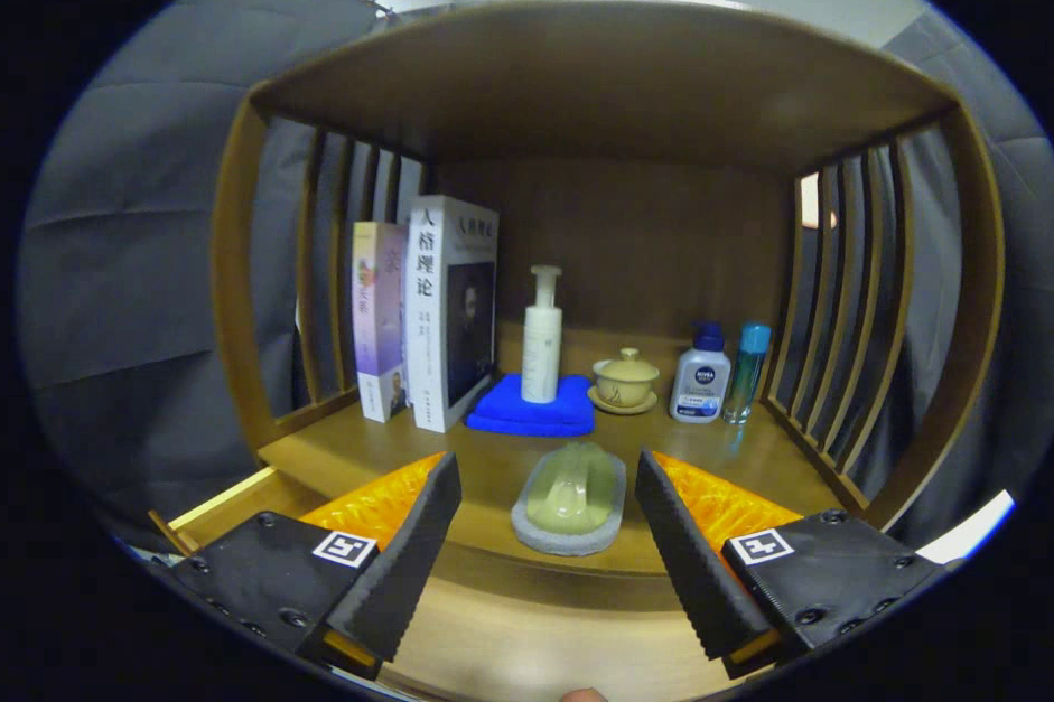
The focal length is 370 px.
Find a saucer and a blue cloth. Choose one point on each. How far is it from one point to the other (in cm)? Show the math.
Saucer: at (613, 409), depth ≈ 40.9 cm
Blue cloth: at (503, 414), depth ≈ 36.7 cm
Gap in the image plane ≈ 12.1 cm
Depth gap = 40.9 - 36.7 = 4.2 cm
Straight-line distance = sqrt(gap in the image plane^2 + depth gap^2) = sqrt(12.1^2 + 4.2^2) = 12.8 cm
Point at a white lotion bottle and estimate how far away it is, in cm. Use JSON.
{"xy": [542, 314], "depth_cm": 40.4}
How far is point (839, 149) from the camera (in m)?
0.25
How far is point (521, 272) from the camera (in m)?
0.50
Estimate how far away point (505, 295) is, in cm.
50.8
